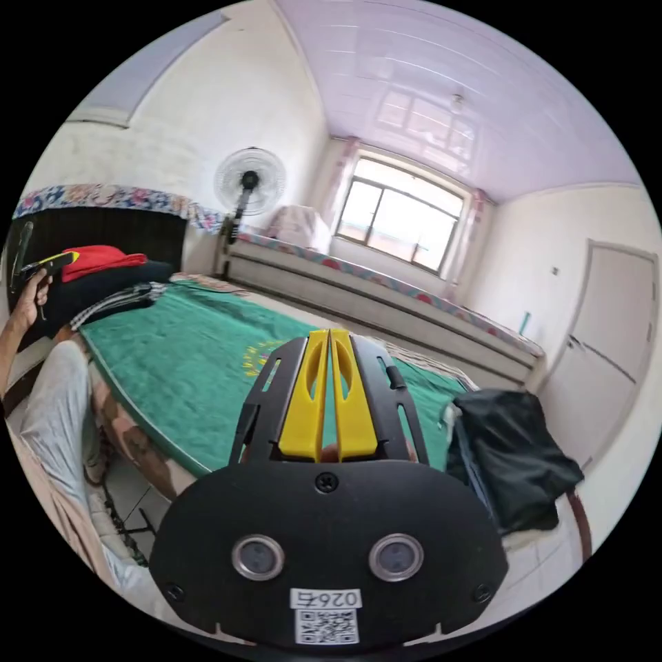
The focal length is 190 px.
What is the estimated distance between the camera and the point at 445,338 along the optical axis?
175.7 centimetres

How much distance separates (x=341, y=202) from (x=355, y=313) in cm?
306.9

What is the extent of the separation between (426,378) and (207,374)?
0.862 meters

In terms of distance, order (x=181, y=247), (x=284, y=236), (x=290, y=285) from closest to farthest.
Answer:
(x=181, y=247), (x=290, y=285), (x=284, y=236)

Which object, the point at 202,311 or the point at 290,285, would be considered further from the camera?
the point at 290,285

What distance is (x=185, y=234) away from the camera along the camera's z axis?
3.794 feet

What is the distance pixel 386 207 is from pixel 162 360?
4.386 m

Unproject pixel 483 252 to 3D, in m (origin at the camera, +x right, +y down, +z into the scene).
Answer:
(3.106, -1.750, 3.078)

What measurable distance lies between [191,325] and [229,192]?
115.4 centimetres

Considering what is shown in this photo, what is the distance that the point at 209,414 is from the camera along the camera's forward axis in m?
0.358

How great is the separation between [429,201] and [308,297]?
3671 millimetres

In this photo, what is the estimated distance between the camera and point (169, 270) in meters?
0.730

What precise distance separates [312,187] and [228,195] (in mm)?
2861

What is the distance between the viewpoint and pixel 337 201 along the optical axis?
3309 millimetres

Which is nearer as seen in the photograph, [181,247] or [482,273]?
[181,247]

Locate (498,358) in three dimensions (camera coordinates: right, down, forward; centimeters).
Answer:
(190.0, 24.8, 174.4)

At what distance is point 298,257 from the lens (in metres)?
1.684

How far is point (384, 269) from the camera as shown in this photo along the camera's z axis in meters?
3.667

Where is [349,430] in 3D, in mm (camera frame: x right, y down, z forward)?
(6, 34, 66)

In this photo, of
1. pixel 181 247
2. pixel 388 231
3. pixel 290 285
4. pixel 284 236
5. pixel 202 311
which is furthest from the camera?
pixel 388 231

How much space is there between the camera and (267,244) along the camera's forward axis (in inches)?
65.87

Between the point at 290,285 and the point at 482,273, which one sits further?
the point at 482,273

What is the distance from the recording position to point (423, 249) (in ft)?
11.818
